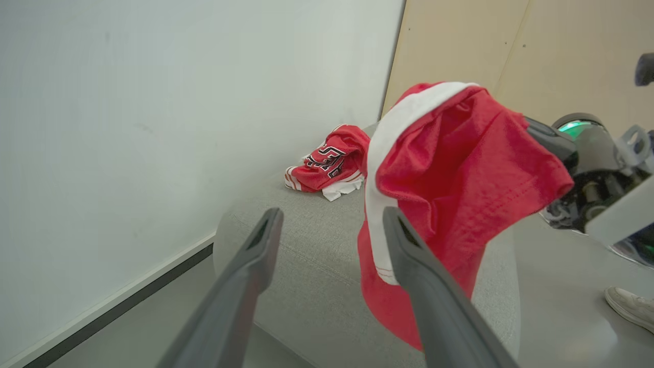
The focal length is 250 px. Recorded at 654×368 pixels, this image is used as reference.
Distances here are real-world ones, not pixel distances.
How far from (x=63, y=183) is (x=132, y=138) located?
5.52 inches

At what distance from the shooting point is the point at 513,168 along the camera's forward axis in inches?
6.33

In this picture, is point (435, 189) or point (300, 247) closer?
point (435, 189)

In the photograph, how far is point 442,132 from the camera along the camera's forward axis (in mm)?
189

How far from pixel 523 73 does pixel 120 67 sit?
1.580 meters

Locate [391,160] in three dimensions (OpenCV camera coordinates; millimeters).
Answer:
(46, -25, 181)

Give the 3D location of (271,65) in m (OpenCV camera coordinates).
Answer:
(-0.170, -0.391, 0.744)

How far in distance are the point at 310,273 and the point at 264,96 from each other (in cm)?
59.0

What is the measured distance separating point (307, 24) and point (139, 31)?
0.539m

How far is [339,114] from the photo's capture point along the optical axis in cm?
123.0

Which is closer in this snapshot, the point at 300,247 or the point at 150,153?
the point at 300,247

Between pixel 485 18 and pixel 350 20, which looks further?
pixel 485 18

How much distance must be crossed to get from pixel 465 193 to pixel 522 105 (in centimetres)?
149.1

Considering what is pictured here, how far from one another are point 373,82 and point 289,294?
133.4 centimetres

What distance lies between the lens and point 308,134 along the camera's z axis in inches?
41.58

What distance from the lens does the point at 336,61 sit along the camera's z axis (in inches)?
40.67

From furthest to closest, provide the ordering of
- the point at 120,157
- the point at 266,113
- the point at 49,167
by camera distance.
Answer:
the point at 266,113 > the point at 120,157 > the point at 49,167

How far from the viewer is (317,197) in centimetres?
49.6

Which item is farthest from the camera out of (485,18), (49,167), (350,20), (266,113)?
(485,18)

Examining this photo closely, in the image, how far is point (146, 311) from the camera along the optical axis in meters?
0.620

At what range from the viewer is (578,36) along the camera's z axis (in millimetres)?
1024

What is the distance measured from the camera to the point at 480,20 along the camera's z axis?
1182 millimetres

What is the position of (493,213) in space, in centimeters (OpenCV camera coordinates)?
(10.7, 1.2, 15.9)
